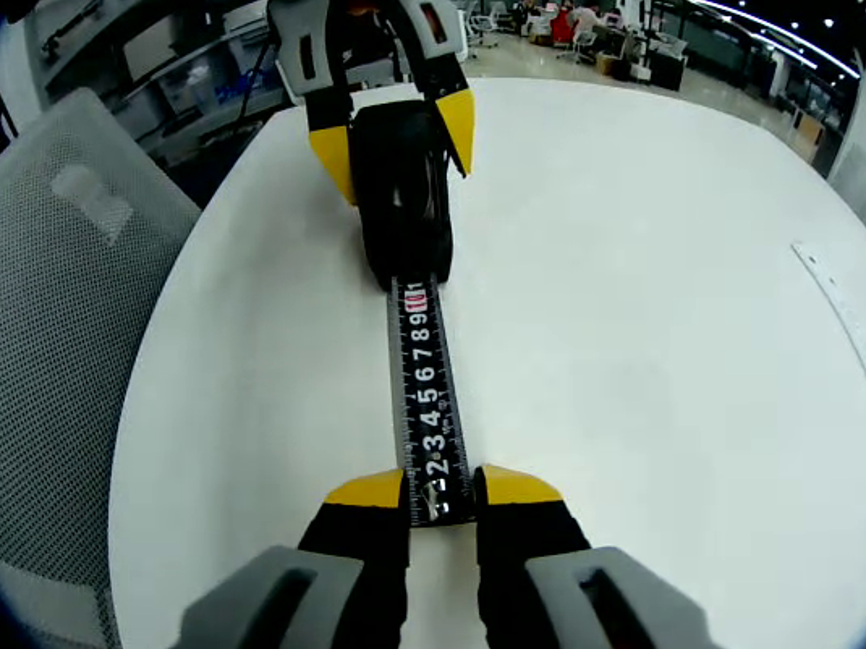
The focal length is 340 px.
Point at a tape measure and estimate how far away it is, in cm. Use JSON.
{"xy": [437, 471], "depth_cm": 11.3}
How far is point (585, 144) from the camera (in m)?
0.301
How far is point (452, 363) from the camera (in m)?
0.158
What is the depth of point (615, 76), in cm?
317.2
